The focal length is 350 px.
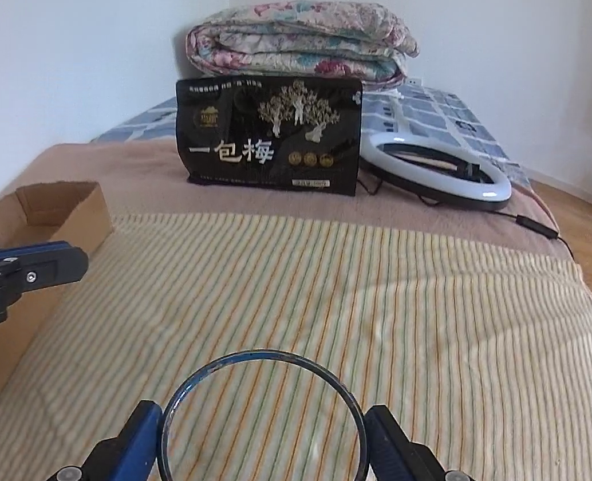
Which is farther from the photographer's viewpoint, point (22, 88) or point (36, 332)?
point (22, 88)

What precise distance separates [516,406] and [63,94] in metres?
0.959

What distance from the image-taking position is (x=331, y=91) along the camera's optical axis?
1.278 ft

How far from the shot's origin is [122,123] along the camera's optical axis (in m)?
0.861

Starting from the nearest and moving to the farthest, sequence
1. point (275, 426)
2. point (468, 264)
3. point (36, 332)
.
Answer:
1. point (275, 426)
2. point (36, 332)
3. point (468, 264)

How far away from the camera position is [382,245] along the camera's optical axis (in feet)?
1.150

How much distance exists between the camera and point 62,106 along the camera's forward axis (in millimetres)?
657

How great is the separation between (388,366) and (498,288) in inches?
6.20

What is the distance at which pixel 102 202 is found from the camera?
1.146 ft

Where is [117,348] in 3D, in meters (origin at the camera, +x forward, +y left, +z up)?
(0.239, 0.139, -0.080)

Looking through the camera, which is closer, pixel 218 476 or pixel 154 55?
pixel 218 476

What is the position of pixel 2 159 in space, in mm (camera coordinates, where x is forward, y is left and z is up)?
(518, 576, 205)

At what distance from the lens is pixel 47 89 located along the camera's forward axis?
59.8cm

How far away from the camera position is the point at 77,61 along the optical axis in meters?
0.665

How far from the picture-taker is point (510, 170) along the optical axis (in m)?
0.618

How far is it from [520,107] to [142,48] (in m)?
1.554

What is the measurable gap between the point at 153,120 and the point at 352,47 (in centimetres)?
63.5

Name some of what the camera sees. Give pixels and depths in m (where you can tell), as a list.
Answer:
- ring light [434,168]
- thin blue bangle [199,378]
- box [56,214]: 0.376 m
